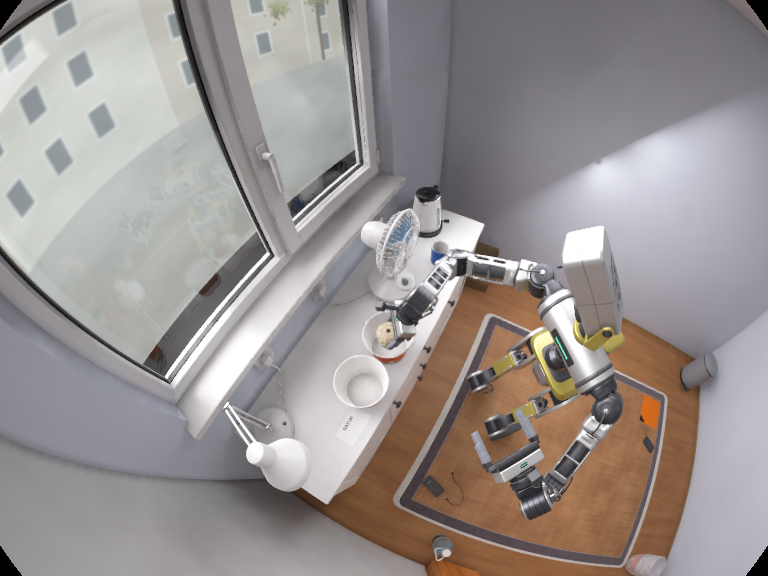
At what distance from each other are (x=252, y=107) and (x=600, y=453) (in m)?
2.570

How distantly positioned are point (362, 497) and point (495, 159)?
2.295m

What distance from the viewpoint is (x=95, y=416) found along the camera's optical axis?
35.0 centimetres

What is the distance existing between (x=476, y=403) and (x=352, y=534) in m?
1.129

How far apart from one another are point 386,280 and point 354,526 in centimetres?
144.9

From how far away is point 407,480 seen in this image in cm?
137.6

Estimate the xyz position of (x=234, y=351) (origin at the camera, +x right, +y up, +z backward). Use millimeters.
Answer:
(-489, -208, -806)

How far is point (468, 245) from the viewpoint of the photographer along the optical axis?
4.444ft

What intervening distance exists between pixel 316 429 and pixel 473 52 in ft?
6.608

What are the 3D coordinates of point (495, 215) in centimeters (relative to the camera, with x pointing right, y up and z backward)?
(85.6, 55.6, -197.5)

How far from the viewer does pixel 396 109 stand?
1040mm

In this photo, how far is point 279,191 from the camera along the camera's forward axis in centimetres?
78.8

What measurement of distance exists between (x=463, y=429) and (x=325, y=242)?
1.368 meters

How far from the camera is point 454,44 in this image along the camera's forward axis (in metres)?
1.143

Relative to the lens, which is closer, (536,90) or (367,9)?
(367,9)

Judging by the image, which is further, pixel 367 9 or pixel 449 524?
pixel 449 524

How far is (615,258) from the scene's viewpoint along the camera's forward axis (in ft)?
5.154

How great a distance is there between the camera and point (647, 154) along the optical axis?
3.133 feet

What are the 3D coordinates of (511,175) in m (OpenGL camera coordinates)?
(0.865, 0.763, -1.650)

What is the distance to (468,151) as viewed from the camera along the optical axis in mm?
1691

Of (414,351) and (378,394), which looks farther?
(414,351)
